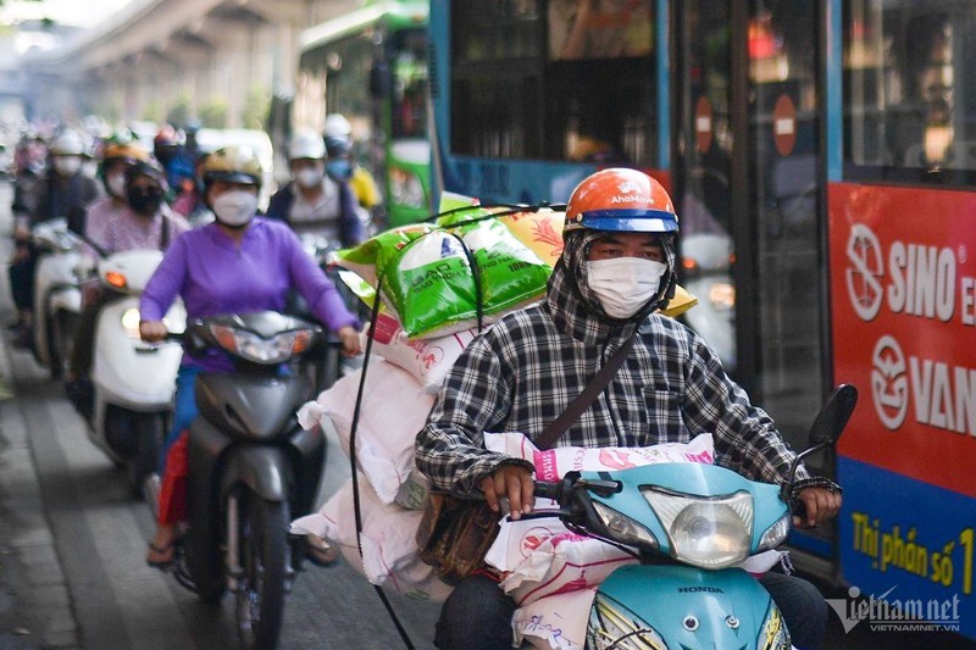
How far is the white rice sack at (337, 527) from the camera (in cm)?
401.2
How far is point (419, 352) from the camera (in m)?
4.254
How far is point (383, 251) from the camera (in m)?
4.570
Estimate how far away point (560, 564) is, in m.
3.277
